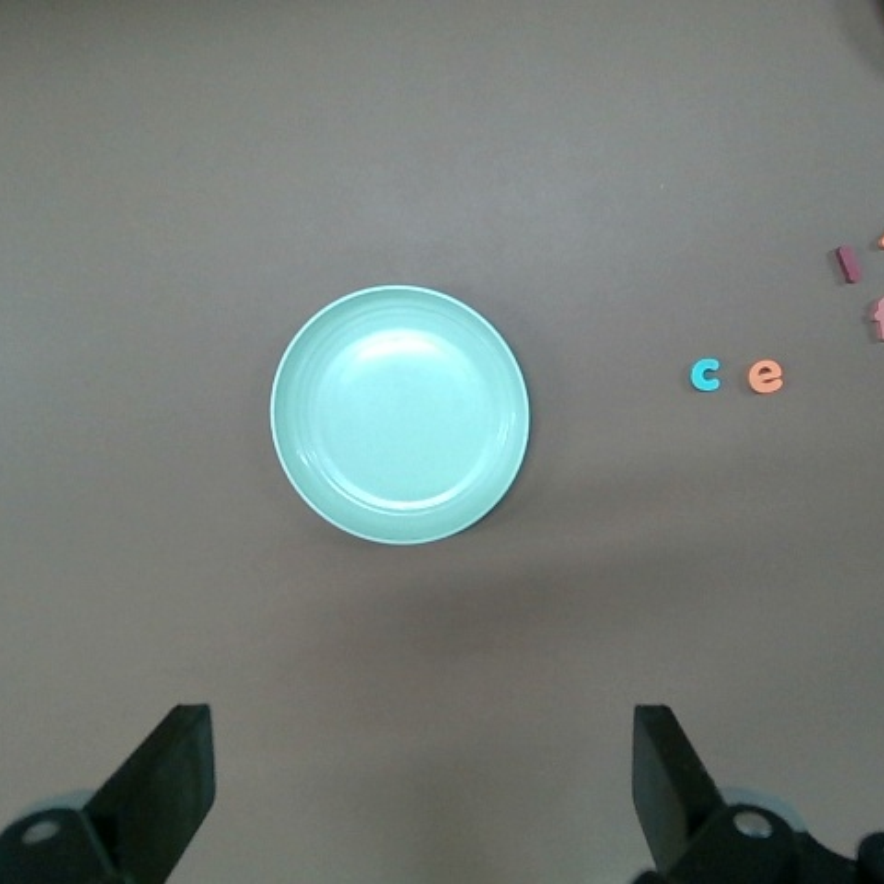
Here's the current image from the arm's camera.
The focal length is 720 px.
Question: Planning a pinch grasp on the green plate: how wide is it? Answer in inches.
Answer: 7.8

